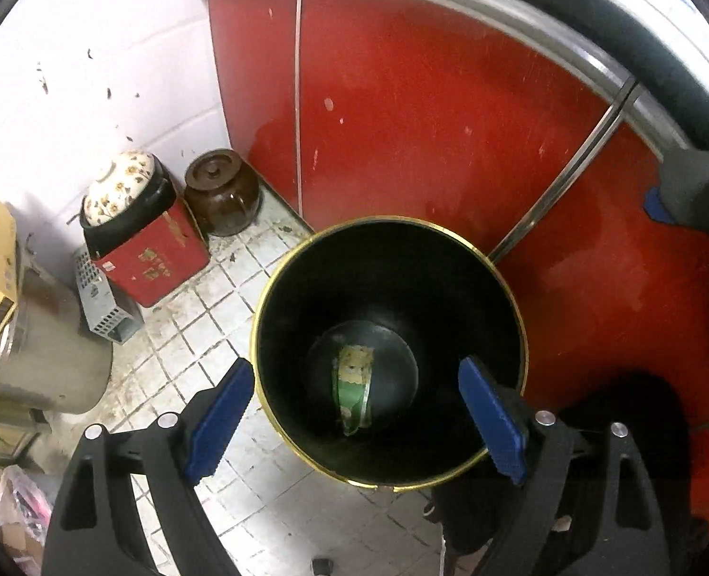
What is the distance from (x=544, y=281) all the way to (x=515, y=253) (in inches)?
1.86

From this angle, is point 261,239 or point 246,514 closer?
point 246,514

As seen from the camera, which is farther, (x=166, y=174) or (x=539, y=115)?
(x=166, y=174)

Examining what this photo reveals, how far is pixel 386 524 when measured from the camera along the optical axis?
0.531m

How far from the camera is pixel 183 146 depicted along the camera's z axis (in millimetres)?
670

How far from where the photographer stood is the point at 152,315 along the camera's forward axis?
67.8 centimetres

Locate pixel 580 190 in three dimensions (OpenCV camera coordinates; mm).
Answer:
(195, -83, 186)

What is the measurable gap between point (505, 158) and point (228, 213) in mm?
678

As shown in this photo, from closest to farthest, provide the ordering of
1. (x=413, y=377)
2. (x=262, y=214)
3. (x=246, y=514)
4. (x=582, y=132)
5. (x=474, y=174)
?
(x=582, y=132) < (x=474, y=174) < (x=413, y=377) < (x=246, y=514) < (x=262, y=214)

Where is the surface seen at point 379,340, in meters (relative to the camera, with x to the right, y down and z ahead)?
(0.037, 0.077, 0.425)

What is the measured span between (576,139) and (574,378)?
0.315 meters

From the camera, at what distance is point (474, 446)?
8.32 inches

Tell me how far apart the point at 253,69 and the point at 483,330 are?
598mm

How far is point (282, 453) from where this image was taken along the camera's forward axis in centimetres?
58.7

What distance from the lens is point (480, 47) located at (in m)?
0.166

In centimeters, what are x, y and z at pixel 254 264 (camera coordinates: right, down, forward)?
(-28.0, -6.6, 78.4)

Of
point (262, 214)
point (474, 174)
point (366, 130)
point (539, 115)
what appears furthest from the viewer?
point (262, 214)

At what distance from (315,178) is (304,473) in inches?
25.43

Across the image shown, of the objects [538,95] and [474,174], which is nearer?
[538,95]

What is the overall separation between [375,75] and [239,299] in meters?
0.635

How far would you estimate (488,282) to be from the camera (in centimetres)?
27.2

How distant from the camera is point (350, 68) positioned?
0.285m

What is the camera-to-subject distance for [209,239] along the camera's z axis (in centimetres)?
79.6
